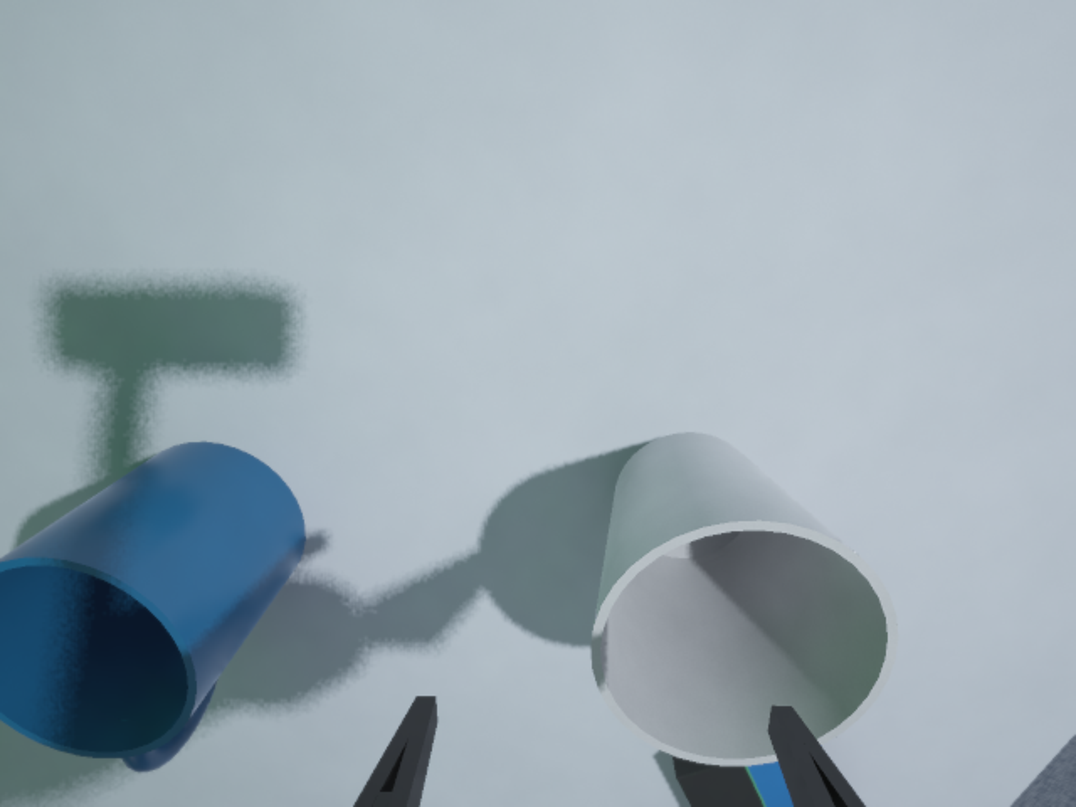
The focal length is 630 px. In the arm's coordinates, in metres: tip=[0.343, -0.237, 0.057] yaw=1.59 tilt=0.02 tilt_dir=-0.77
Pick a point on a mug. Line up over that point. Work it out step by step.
Mug: pixel (180, 562)
Going straight down, the gripper lands at: (586, 447)
Gap right in the image: about -0.140 m
Gap up in the image: about -0.014 m
Image right, in the arm's axes = (cos(yaw), sin(yaw)) = (cos(1.59), sin(1.59)) = (-0.019, 1.000)
Image up, in the arm's axes = (-sin(yaw), cos(yaw)) = (-1.000, -0.019)
Move = gap right * image right + gap up * image up = -0.140 * (-0.019, 1.000) + (-0.014) * (-1.000, -0.019) = (0.017, -0.140) m
Target = tip + move = (0.343, -0.237) + (0.017, -0.140) = (0.360, -0.377) m
Distance to move = sqrt(0.017^2 + (-0.140)^2) = 0.141 m
Lined up already (within 0.02 m)? 0.141 >= 0.02, so no
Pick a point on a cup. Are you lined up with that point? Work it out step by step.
Cup: pixel (730, 609)
Going straight down, the gripper lands at: (586, 447)
Gap right in the image: about 0.059 m
Gap up in the image: about -0.053 m
Image right, in the arm's axes = (cos(yaw), sin(yaw)) = (cos(1.59), sin(1.59)) = (-0.019, 1.000)
Image up, in the arm's axes = (-sin(yaw), cos(yaw)) = (-1.000, -0.019)
Move = gap right * image right + gap up * image up = 0.059 * (-0.019, 1.000) + (-0.053) * (-1.000, -0.019) = (0.052, 0.060) m
Target = tip + move = (0.343, -0.237) + (0.052, 0.060) = (0.395, -0.177) m
Distance to move = sqrt(0.052^2 + 0.060^2) = 0.079 m
Lined up (within 0.02 m)? 0.079 >= 0.02, so no
